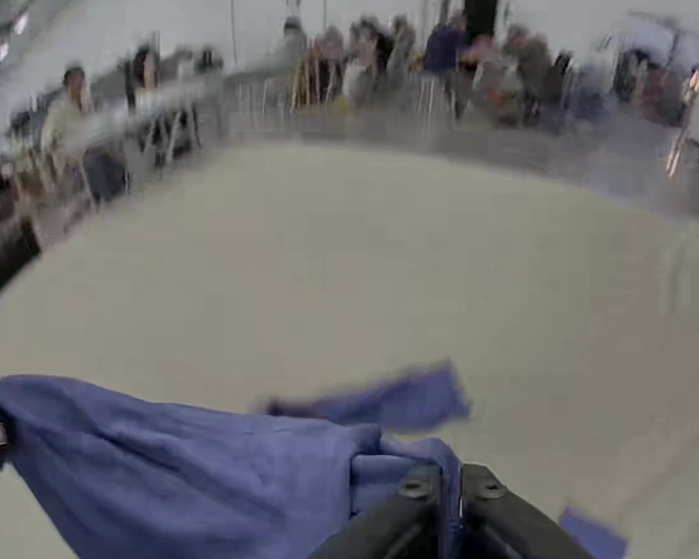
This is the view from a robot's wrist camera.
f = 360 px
Relative to the camera, pixel (471,242) sits at a depth of 0.669 m.
Seen from the camera, pixel (530,305) lies at a depth of 0.510 m.
From the lens, pixel (660,58) is about 3.678 m away.
